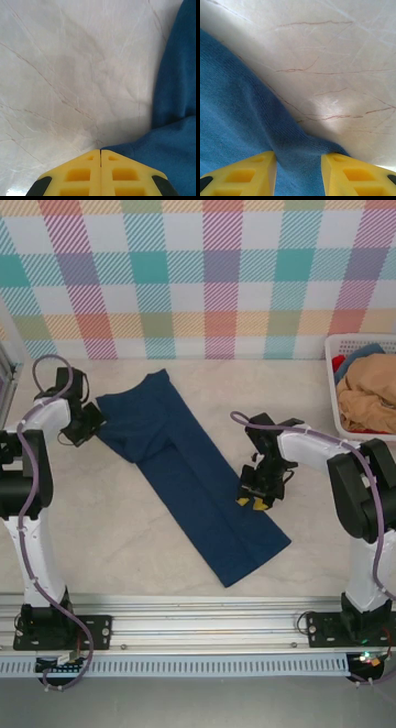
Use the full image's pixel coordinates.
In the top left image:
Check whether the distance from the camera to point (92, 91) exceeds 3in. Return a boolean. true
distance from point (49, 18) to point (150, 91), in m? 0.082m
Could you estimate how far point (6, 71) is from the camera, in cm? 9.0cm
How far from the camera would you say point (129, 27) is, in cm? 10.6cm
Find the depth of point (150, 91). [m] 0.118m
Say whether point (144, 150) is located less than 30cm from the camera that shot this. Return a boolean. true
